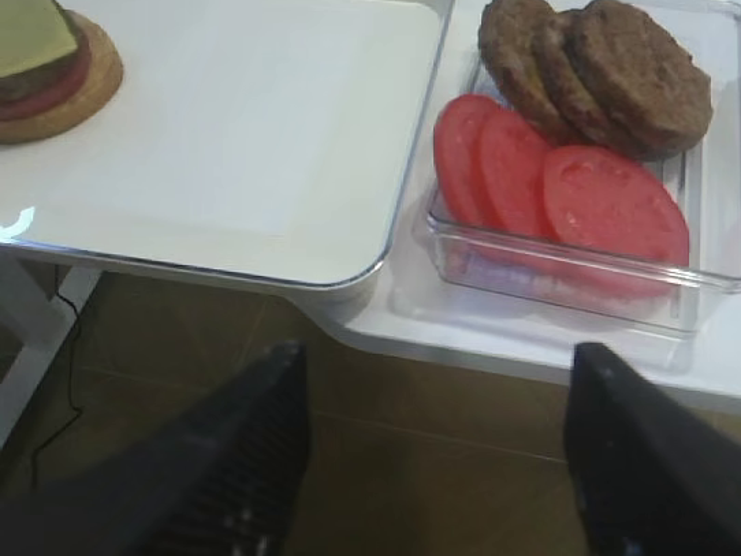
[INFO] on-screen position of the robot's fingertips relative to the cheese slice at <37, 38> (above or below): Below
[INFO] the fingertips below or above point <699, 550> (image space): Above
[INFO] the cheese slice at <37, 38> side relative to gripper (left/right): Left
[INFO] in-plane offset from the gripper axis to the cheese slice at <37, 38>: Left 0.21 m, up 0.04 m
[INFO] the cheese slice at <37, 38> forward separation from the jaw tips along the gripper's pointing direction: 0.27 m
